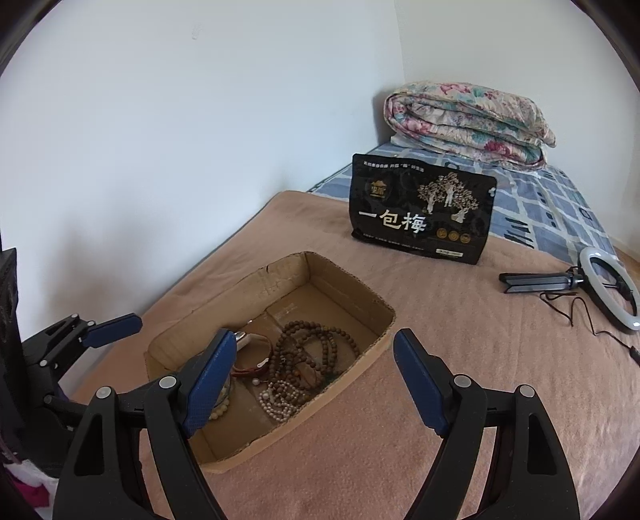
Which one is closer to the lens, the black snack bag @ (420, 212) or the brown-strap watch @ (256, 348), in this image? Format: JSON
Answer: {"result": "brown-strap watch"}
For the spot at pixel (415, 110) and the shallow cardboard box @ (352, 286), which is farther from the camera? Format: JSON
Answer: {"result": "spot at pixel (415, 110)"}
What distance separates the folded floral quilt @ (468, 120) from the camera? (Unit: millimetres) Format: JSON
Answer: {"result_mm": 689}
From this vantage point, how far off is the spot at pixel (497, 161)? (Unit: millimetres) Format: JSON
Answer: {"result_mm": 712}
